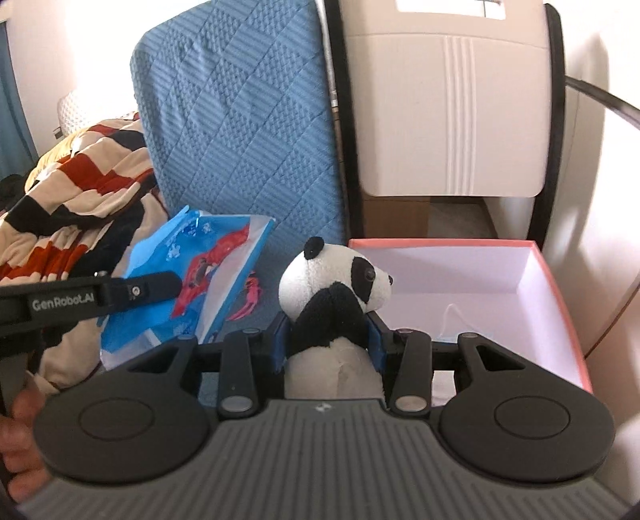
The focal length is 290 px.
1. The surface at (355,415) and the surface at (448,144): distance?
Around 39.4 centimeters
2. Which has the lower depth value, the surface at (255,298) or the surface at (327,177)?
The surface at (327,177)
3. Which of the surface at (448,144) or the surface at (321,208) is the shorter distance from the camera?
The surface at (448,144)
4. I'm wondering how far the surface at (255,298) is from the surface at (321,208).
Around 21.1 centimeters
5. Is the surface at (323,67) in excess of 20 centimeters from the lens? Write 1 for yes and 0 for no.
1
